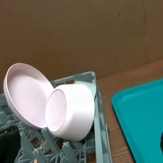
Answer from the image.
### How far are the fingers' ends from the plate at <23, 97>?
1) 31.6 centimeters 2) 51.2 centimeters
1)

